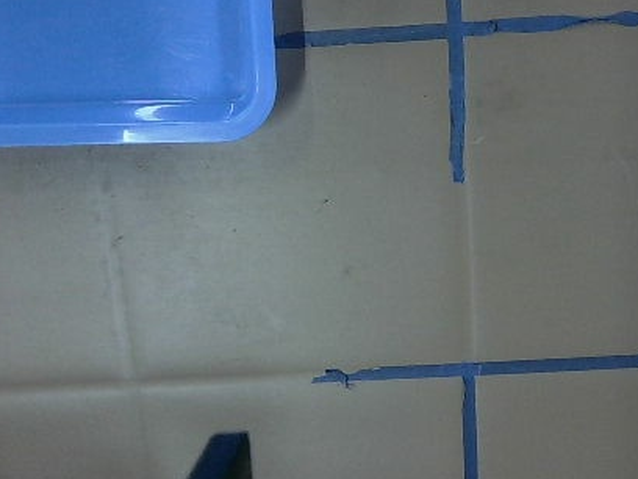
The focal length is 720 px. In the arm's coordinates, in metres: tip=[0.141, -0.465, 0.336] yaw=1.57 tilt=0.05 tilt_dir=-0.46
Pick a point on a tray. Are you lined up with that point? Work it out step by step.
Tray: pixel (93, 3)
Going straight down, the gripper lands at: (445, 197)
Offset right in the image ≈ -0.230 m
Offset up in the image ≈ 0.133 m
Image right, in the arm's axes = (cos(yaw), sin(yaw)) = (cos(1.57), sin(1.57)) = (0.001, 1.000)
Image up, in the arm's axes = (-sin(yaw), cos(yaw)) = (-1.000, 0.001)
Move = offset right × image right + offset up × image up = -0.230 × (0.001, 1.000) + 0.133 × (-1.000, 0.001) = (-0.133, -0.230) m
Goal = tip + move = (0.141, -0.465) + (-0.133, -0.230) = (0.008, -0.695) m
Distance to move = √((-0.133)² + (-0.230)²) = 0.266 m
Lined up (within 0.02 m)? 0.266 ≥ 0.02, so no
